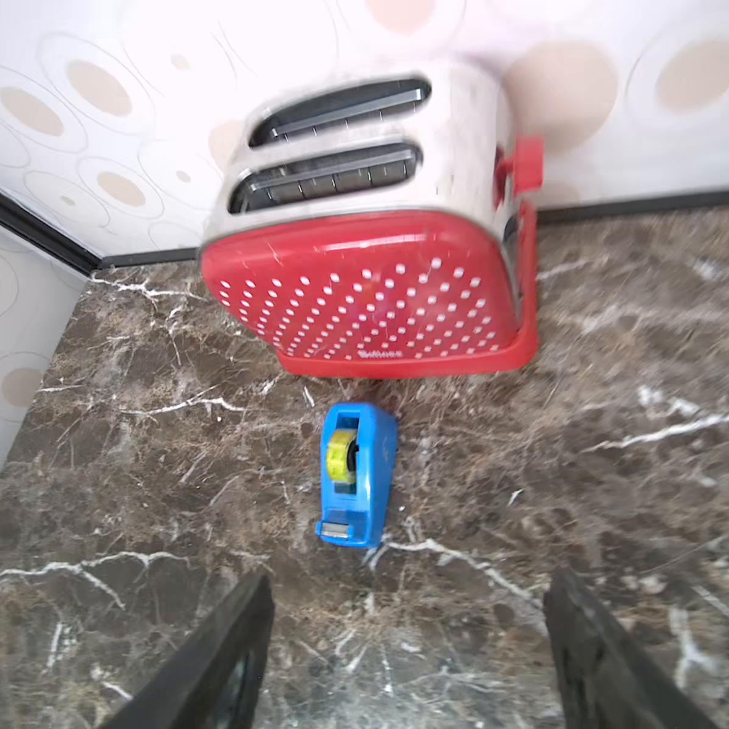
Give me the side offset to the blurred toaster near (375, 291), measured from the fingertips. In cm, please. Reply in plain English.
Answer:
Relative to the jaws, the side-to-side position of the blurred toaster near (375, 291) is 2.5 cm left.
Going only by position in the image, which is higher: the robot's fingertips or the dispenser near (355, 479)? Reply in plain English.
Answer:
The dispenser near (355, 479) is higher in the image.
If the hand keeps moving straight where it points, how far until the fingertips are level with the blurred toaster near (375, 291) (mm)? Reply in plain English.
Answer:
In the pointing direction, the distance still to close between the jaws and the blurred toaster near (375, 291) is 216 mm.
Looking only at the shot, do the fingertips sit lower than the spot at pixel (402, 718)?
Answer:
No.
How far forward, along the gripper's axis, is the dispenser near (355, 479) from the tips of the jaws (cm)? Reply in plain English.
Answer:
Projected onto the approach axis, the distance from the fingertips to the dispenser near (355, 479) comes to 21.5 cm.
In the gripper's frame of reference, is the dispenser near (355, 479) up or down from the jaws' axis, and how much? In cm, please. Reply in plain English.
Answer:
The TCP, moving up or down in the gripper's frame to center on the dispenser near (355, 479), needs to go 15.8 cm down.
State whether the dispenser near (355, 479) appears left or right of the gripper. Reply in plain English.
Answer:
From the hand's current position, the dispenser near (355, 479) is to the left.
